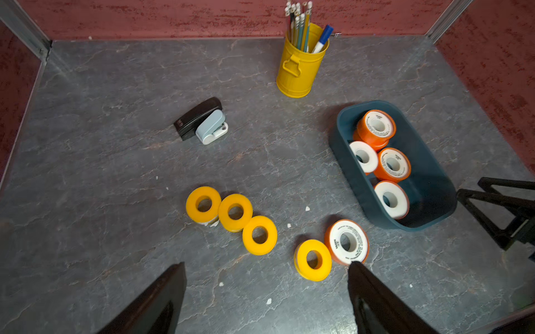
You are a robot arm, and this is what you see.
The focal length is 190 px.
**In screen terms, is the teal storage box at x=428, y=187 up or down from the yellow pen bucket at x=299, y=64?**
Down.

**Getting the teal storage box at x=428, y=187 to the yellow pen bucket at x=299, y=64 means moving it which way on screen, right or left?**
Left.

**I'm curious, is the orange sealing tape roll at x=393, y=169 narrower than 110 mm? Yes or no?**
Yes.

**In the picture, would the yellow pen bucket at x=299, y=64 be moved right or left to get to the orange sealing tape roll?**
Right.

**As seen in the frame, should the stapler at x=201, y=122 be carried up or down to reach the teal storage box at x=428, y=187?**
Down.

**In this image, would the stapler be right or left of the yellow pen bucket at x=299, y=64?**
Left.

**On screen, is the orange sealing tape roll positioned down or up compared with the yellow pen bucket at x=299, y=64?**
Down.

